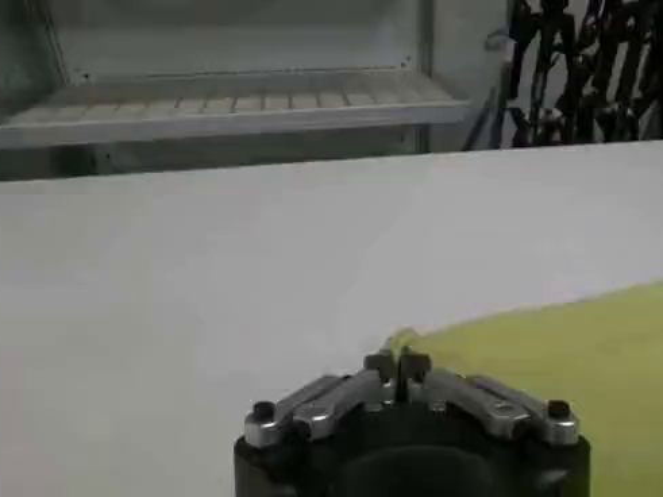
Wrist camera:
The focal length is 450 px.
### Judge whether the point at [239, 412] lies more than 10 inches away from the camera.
No

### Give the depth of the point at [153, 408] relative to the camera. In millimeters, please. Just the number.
210

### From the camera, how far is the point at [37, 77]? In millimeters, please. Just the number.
1043

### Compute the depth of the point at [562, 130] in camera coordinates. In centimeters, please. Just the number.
98.2

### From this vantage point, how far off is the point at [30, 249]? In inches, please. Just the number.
13.4

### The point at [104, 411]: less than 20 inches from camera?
Yes

